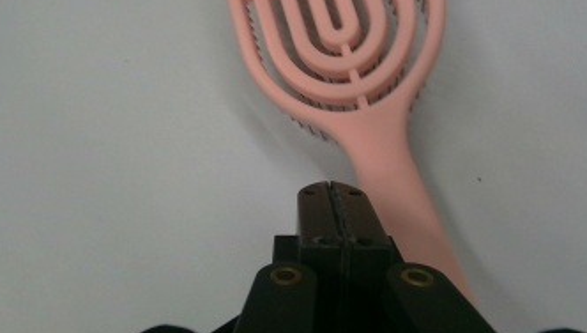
Give the depth of the surface at 411,38 relative to the camera. (in millimetres) Just the number.
137
How far away from the viewer does the brush handle sit? (in millimetres) Just the number.
114
Where along the depth axis is the surface at 22,23, counting from the camera? (in millimetres) Just the number.
195
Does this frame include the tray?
no
